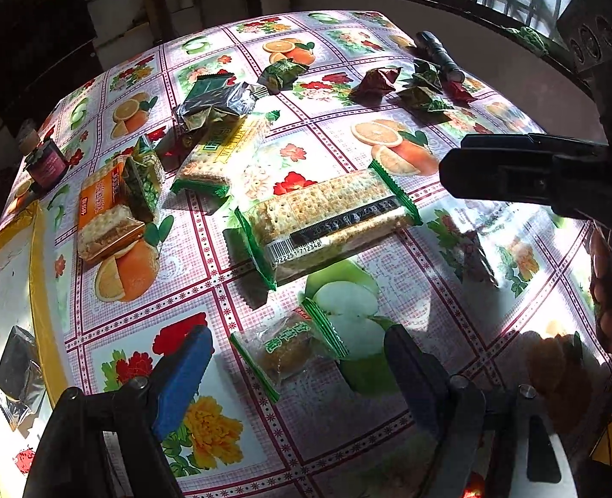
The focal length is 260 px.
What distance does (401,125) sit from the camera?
243mm

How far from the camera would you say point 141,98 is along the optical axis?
0.290 metres

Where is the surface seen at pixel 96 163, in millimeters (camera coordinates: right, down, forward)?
(-264, -111, 242)

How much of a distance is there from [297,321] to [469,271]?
0.123 m

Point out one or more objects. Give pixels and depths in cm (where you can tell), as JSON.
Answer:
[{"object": "orange biscuit pack", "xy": [104, 207], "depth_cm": 17.3}, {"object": "small cake packet", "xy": [286, 349], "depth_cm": 11.5}, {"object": "long cracker pack", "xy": [326, 220], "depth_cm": 15.5}, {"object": "bench", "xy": [450, 276], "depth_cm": 15.5}, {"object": "yellow tray", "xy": [37, 267]}, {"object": "silver packet", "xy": [217, 104], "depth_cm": 18.8}]

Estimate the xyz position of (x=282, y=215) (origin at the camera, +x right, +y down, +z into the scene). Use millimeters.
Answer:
(-14, -20, 159)

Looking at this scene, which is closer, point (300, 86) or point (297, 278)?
point (297, 278)

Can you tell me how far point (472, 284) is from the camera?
0.496 ft

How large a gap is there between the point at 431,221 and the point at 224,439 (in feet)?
0.639

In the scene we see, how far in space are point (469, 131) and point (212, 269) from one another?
30.3cm

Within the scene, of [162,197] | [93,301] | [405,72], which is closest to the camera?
[93,301]

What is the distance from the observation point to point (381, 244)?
0.557ft

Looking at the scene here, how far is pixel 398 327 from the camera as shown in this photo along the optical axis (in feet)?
0.333

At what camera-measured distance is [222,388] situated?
125 millimetres

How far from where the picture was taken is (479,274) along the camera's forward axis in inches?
6.09

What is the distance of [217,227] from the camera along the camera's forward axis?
0.591 feet

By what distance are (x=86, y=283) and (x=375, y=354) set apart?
22.2 centimetres

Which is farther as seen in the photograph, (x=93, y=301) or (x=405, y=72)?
(x=405, y=72)
